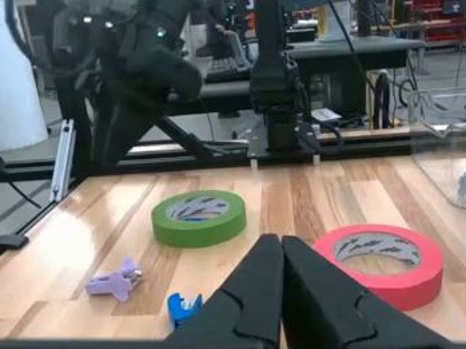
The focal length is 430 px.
Seen from the hand camera, aiming at the pink tape roll at x=409, y=289 calls for a shift down.
The straight-line distance between the gripper tips and the green tape roll at x=199, y=218 is 16.6 inches.
Measured along the approach axis, the fingertips are short of the pink tape roll at x=409, y=289 by 8.2 inches.
Laterally, the pink tape roll at x=409, y=289 lies away from the gripper tips by 5.1 inches right.
